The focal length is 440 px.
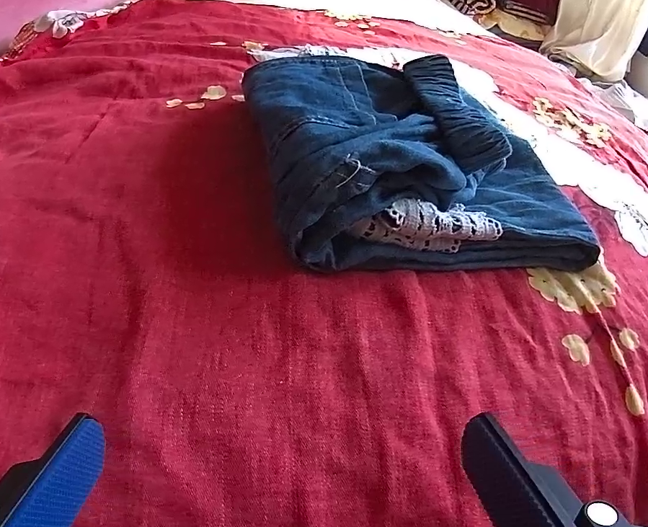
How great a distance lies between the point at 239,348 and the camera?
0.174 m

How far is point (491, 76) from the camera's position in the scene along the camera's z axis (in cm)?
49.6

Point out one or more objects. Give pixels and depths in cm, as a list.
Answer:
- red floral bedspread (136, 308): 17.7 cm

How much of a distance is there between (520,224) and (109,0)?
0.802 metres

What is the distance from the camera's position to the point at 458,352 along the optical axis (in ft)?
0.618

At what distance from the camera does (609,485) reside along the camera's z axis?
0.158m

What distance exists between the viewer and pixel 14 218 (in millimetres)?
201

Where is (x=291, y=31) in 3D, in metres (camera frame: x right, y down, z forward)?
(-0.036, -0.303, 0.523)

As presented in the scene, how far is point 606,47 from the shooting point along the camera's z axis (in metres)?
1.350

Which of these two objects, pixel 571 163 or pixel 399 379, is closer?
pixel 399 379

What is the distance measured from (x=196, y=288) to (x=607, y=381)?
0.211 metres

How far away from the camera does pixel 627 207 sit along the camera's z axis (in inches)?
12.64

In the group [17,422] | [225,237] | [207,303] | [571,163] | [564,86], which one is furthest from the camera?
[564,86]

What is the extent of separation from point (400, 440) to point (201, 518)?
79 millimetres

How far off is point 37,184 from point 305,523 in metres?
0.238

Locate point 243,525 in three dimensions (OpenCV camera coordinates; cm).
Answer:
(-2.6, 8.9, 13.1)

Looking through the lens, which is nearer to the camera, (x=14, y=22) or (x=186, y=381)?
(x=186, y=381)

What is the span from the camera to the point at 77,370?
152 millimetres
